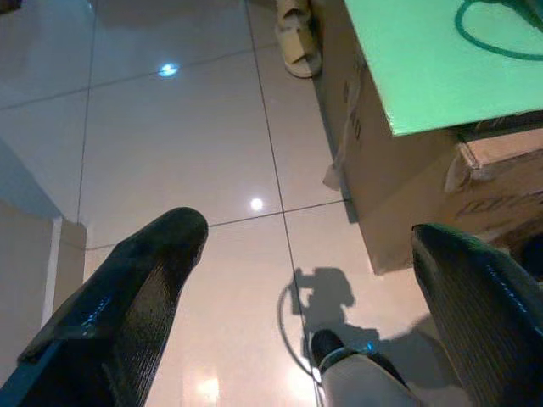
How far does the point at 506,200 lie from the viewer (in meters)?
0.39

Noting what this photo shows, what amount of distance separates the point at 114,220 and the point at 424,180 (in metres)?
0.75

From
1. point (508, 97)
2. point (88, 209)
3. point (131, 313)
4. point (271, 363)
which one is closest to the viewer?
point (131, 313)

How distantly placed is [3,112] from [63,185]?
35.3 cm

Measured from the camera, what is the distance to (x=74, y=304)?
0.204 feet

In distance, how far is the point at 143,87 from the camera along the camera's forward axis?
1001 mm

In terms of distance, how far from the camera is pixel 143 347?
68 millimetres

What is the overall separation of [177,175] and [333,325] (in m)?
0.53

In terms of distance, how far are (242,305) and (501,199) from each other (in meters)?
0.54

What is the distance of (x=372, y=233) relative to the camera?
0.68 metres

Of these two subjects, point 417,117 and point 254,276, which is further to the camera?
point 254,276

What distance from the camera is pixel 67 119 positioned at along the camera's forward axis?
0.99 meters

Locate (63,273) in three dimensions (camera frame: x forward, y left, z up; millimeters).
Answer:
(784, 483, -158)

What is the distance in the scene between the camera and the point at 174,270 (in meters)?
0.08

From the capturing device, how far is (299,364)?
2.296 feet

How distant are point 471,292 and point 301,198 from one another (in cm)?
75.8

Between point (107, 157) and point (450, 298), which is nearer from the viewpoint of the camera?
point (450, 298)

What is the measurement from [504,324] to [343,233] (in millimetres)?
735

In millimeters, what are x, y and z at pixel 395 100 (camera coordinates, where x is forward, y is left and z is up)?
(265, -95, 81)

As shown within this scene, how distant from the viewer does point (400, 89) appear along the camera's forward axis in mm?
268

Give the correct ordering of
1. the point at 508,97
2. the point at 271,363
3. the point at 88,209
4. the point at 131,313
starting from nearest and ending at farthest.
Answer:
the point at 131,313, the point at 508,97, the point at 271,363, the point at 88,209

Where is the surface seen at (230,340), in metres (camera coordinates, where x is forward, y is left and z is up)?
(0.731, 0.092, -0.289)

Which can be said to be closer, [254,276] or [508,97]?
[508,97]
